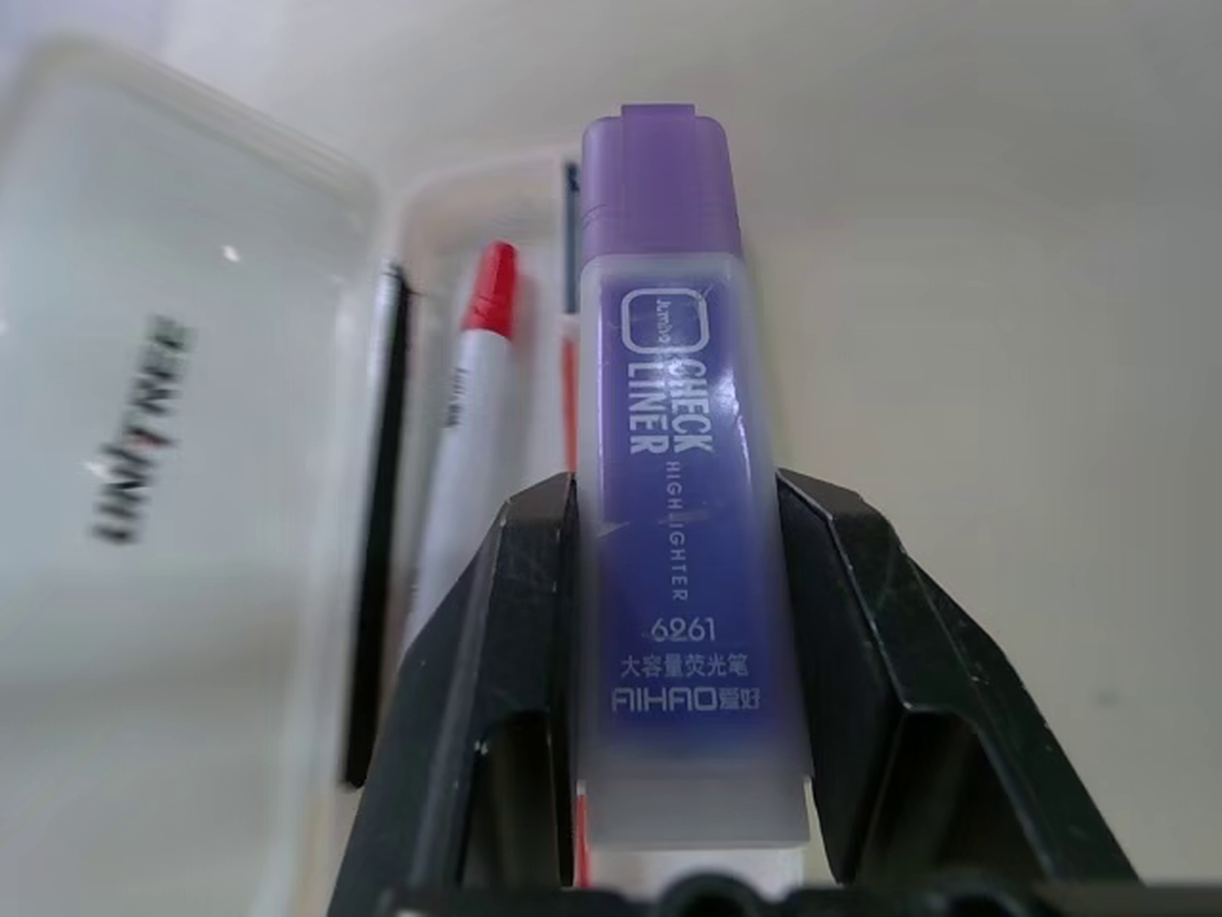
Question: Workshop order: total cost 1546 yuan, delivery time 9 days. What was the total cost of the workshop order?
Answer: The total cost was 1546 yuan.

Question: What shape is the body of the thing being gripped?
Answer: It is a long, flat-faced rectangular shape.

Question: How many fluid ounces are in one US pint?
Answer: There are 16 US fluid ounces in one US pint.

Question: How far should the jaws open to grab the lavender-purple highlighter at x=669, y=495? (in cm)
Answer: 2.3

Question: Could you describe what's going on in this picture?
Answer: A dark two-fingered gripper is holding a purple highlighter upright in the view. Behind it, a white marker with a red cap lies in a pale container, and a translucent bin with UNITREE lettering is on the left. The surface around them is plain and whitish.

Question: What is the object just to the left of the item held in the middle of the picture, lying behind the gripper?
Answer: It is a white marker pen with a red cap.

